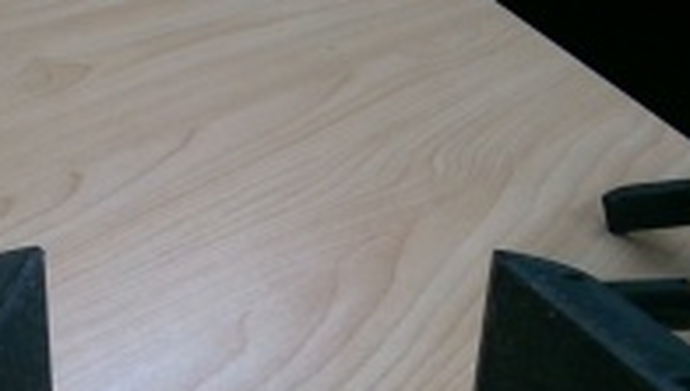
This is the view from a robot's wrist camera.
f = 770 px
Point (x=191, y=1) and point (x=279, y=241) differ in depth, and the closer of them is point (x=279, y=241).
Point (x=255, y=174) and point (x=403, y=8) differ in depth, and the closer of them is point (x=255, y=174).
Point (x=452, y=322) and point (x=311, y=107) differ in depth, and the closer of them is point (x=452, y=322).
